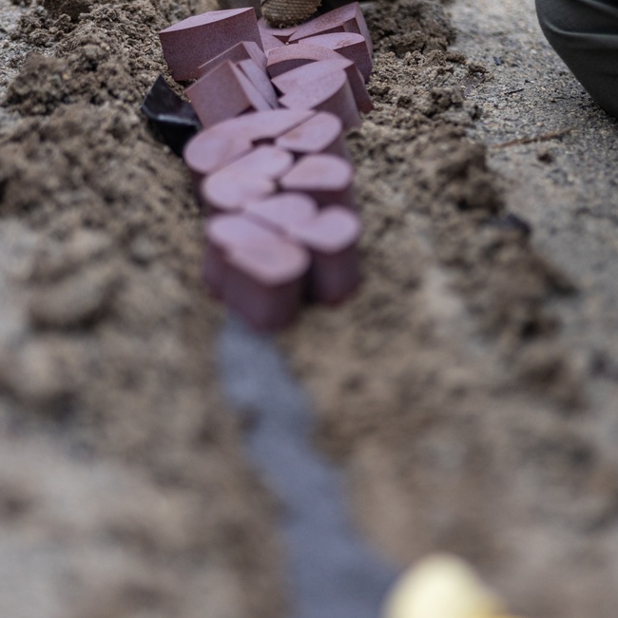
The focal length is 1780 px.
> Could you tell me the width of the stack of purple blocks at (x=277, y=155) (inches)? A rough figure will do.
about 3 inches
> Looking at this photo, what's the depth of the stack of purple blocks at (x=277, y=155) (inches)? A rough figure will do.
about 31 inches
> Give the depth of the purple explosive block at (x=320, y=52) relative to the camera. Give it in inches. A rough figure will do.
about 35 inches
